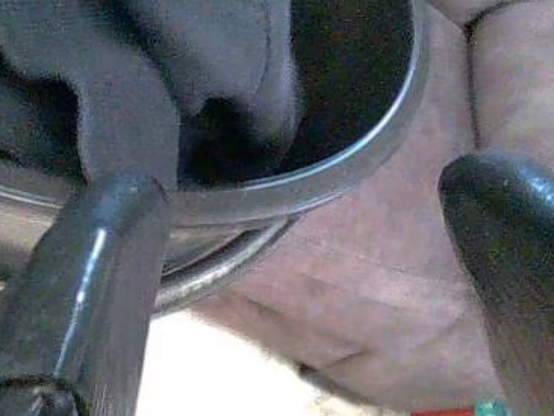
Operator: between the point at (301, 292) and the point at (544, 204) which is further from camera
Robot: The point at (301, 292) lies farther out.
Operator: What depth would a depth sensor at the camera report for the point at (532, 220)? Roughly is fine.
Robot: Depth: 8 cm.
Operator: Straight-line distance, the point at (183, 111) to the point at (532, 220)? Roughly is fine.
Robot: My estimate is 13 cm.
Operator: What depth does the camera see the point at (285, 335) at? Roughly is fine.
Robot: The point at (285, 335) sits about 83 cm away.
Operator: How far is the point at (183, 111) from me, looking through this camera? Roughly is fine.
Robot: Somewhere near 19 cm.
Operator: Tell me how far into the scene the point at (244, 188) sits, measured from the camera. Roughly is fine.
Robot: About 17 cm from the camera.
Operator: What's the distance from my viewpoint to the point at (532, 235)? Roughly is fine.
Robot: Roughly 8 cm from the viewpoint.
